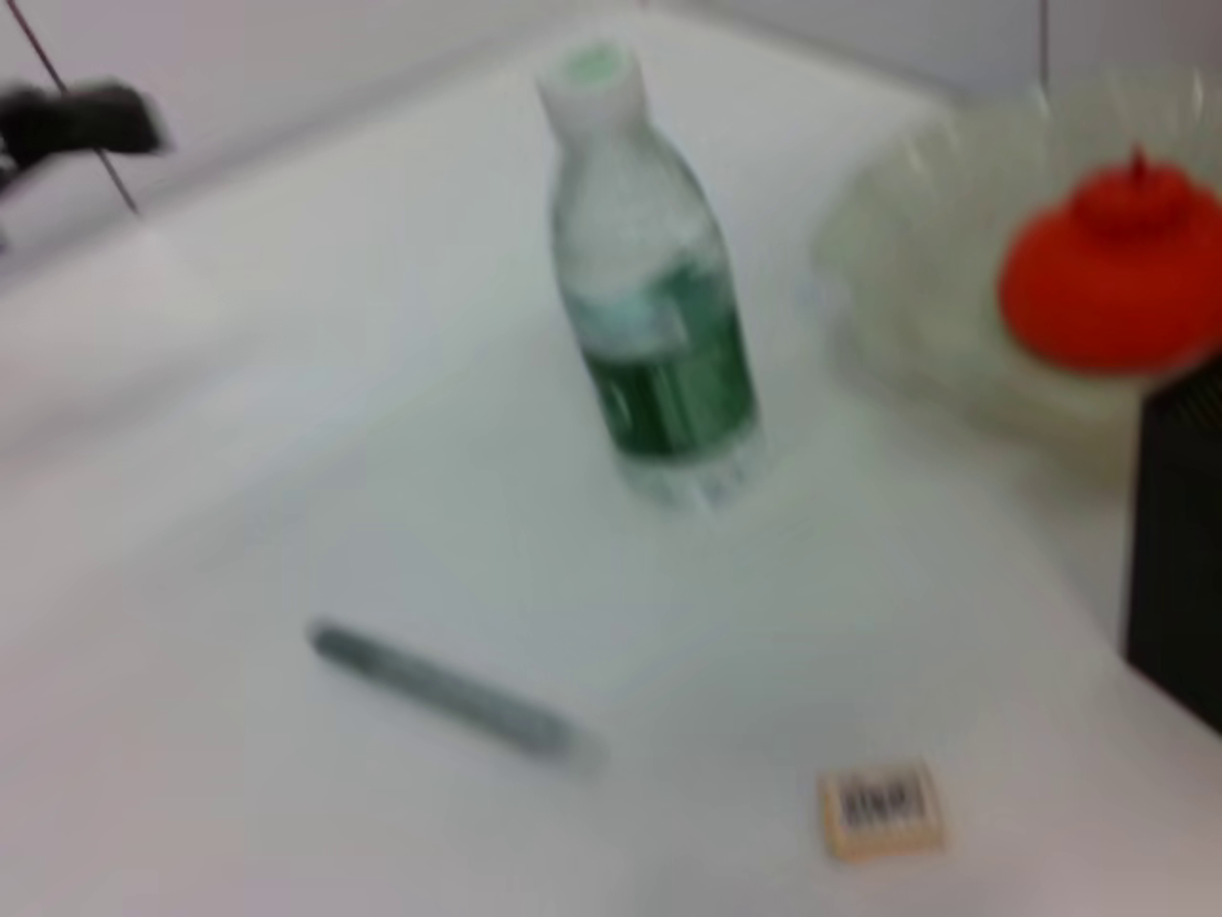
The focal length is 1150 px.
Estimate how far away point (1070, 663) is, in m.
0.358
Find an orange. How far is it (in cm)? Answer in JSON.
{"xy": [1117, 266], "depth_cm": 42.0}
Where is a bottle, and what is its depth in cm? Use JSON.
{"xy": [650, 318], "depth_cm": 38.6}
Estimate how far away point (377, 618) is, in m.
0.442
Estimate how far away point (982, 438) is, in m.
0.439
